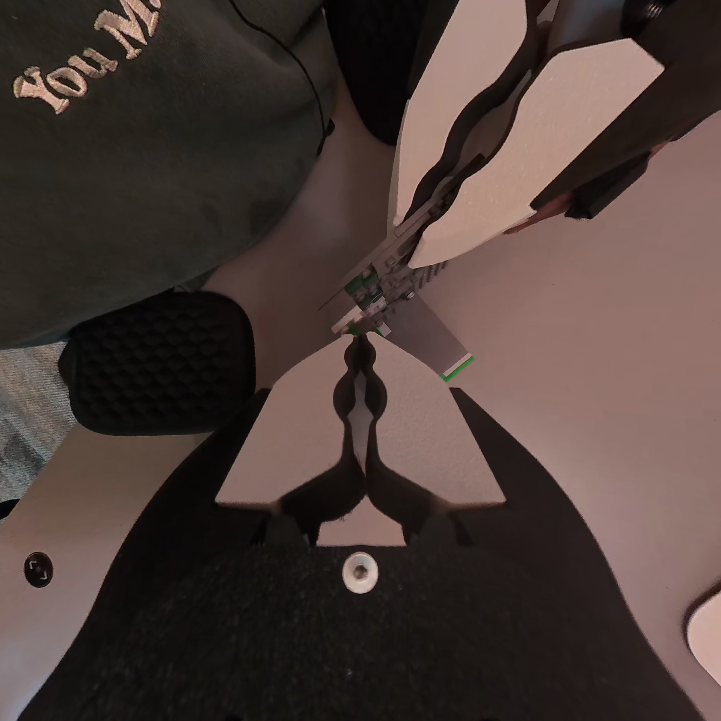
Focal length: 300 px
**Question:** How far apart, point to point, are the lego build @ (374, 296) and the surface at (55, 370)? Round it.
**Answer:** A straight line from the lego build @ (374, 296) to the surface at (55, 370) would be 156 cm long.

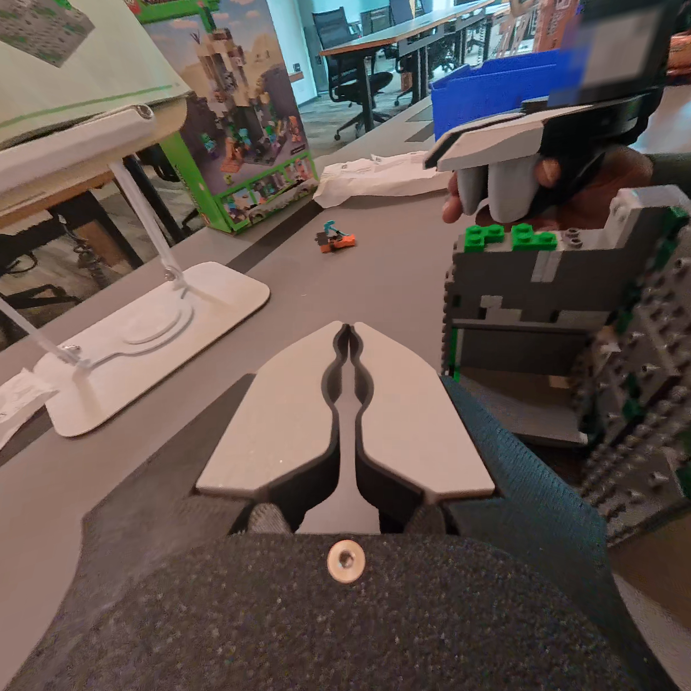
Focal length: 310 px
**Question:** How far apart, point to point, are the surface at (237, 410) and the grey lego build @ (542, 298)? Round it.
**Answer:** A straight line from the surface at (237, 410) to the grey lego build @ (542, 298) would be 14 cm long.

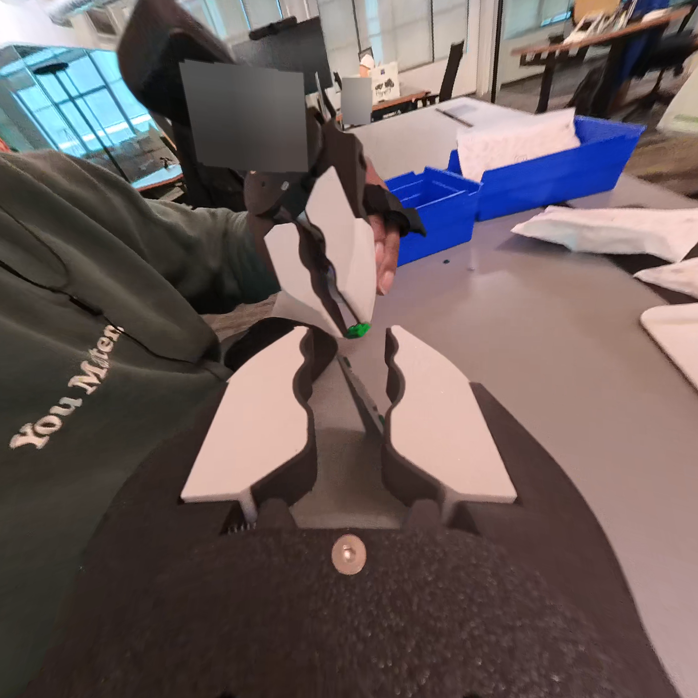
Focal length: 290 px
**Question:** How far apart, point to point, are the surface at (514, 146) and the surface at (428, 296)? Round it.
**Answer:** A straight line from the surface at (514, 146) to the surface at (428, 296) would be 49 cm long.

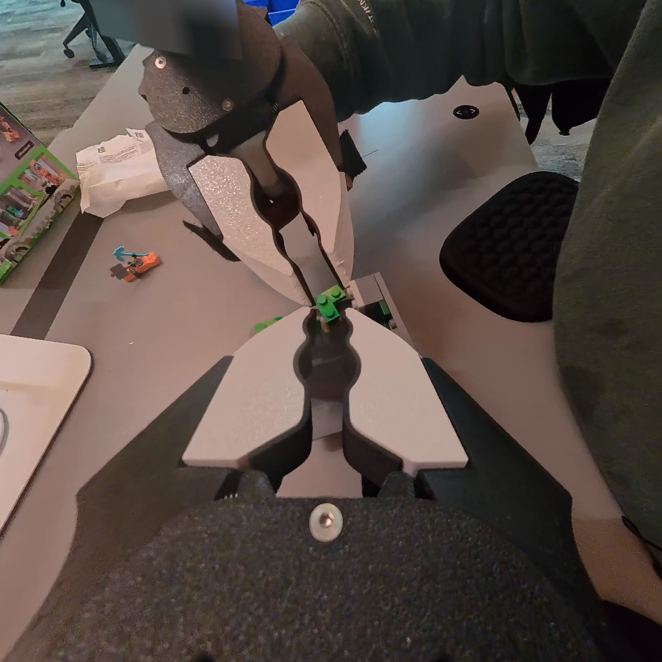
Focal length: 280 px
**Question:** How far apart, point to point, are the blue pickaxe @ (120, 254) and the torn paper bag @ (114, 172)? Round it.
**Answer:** A straight line from the blue pickaxe @ (120, 254) to the torn paper bag @ (114, 172) would be 15 cm long.

